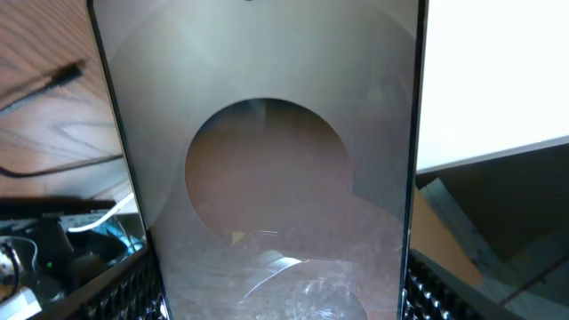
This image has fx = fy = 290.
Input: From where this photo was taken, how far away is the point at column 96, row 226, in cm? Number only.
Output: 51.2
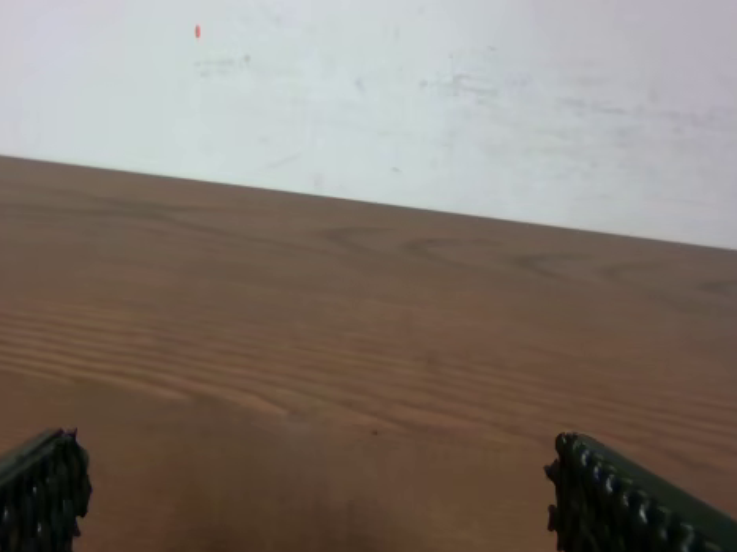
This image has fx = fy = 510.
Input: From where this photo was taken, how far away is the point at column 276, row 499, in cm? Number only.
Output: 26.2
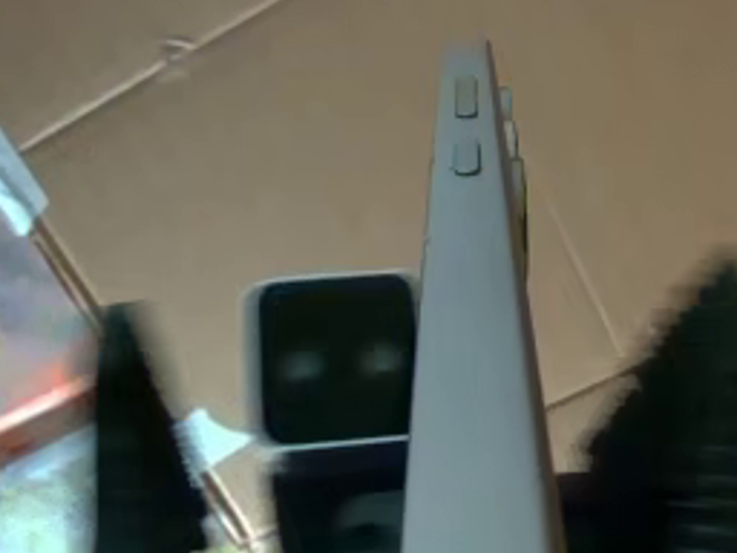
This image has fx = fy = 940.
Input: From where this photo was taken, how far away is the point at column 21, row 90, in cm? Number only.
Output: 75.3
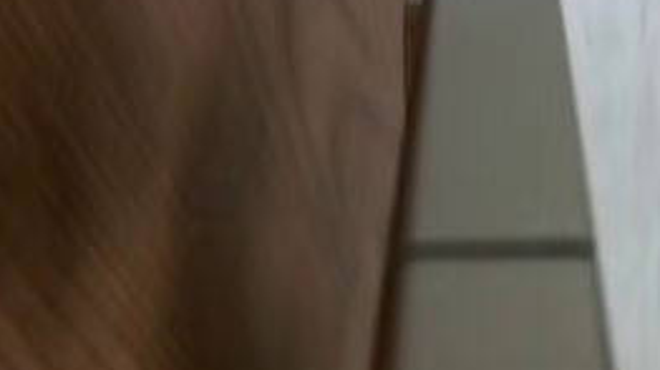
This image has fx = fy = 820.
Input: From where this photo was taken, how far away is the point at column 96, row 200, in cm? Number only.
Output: 32.7
